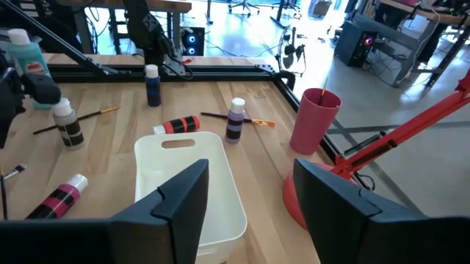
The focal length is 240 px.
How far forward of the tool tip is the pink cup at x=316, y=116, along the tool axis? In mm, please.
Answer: 341 millimeters
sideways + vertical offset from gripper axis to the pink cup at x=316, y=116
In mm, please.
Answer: right 146 millimeters, down 81 millimeters
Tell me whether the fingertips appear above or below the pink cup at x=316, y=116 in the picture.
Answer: below
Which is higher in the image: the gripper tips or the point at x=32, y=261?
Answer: the gripper tips
